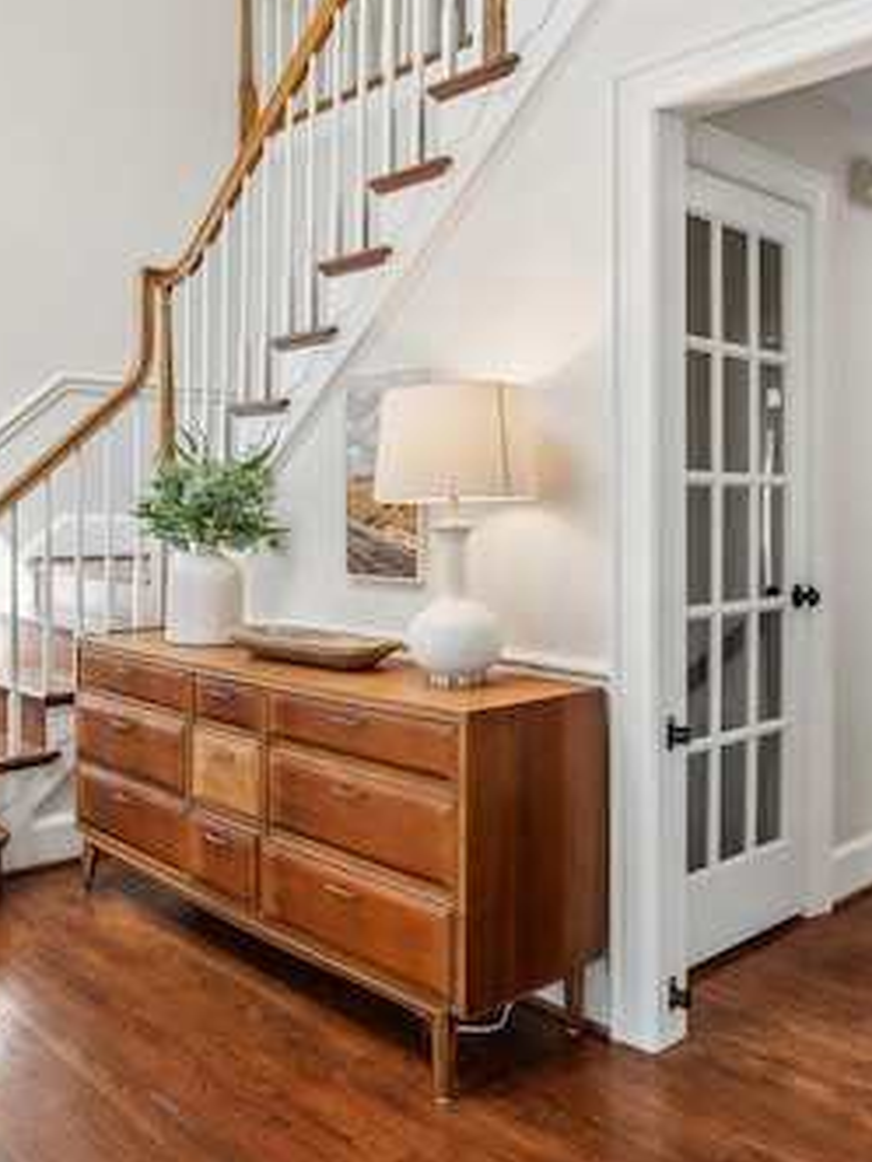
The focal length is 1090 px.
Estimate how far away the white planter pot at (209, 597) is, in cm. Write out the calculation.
Endpoints: (202, 549), (202, 646)
True size ≈ 29.3 cm
Size in the image = 646 - 549 = 97 px
Depth = focal length · true size / size in the image = 1090 · 29.3 / 97 = 329.2 cm
